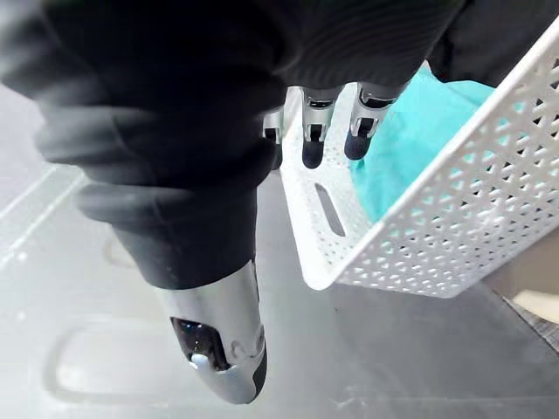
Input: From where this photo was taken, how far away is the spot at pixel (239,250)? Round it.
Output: 0.07 meters
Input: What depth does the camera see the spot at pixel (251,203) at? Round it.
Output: 0.07 meters
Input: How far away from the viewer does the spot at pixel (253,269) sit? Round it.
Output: 0.08 meters
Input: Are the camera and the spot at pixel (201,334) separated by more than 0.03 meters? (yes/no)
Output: yes
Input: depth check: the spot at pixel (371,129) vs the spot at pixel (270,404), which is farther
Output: the spot at pixel (270,404)
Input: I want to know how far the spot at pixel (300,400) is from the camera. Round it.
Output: 0.24 meters
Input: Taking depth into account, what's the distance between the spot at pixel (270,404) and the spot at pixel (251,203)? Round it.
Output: 0.23 meters
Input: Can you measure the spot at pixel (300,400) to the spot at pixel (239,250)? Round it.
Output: 0.23 meters
